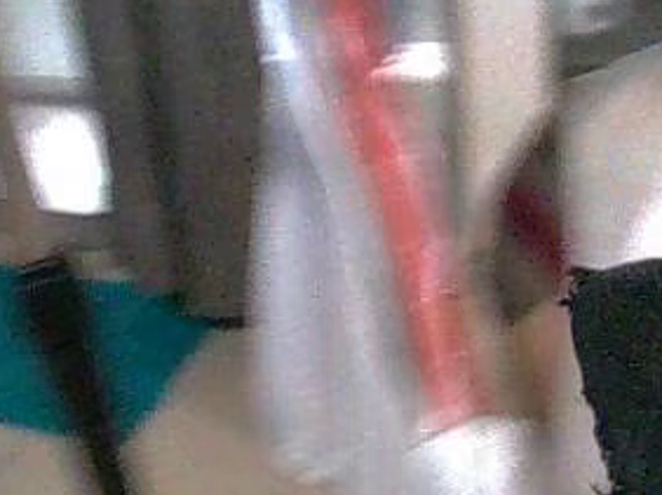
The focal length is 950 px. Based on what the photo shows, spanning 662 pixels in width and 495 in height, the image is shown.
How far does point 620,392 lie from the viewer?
9.8 centimetres

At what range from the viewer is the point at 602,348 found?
0.10 metres

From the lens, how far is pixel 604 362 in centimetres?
10.2

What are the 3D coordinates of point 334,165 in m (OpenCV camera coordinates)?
(0.000, -0.025, 0.288)

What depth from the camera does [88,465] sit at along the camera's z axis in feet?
1.15

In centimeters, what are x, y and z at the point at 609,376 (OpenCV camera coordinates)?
(2.7, 1.3, 10.1)

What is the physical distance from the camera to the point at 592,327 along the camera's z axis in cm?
10.3

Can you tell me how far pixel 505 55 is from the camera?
2.592ft

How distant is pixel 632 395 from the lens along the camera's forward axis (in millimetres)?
96

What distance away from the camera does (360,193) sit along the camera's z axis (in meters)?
0.28

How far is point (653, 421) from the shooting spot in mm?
93
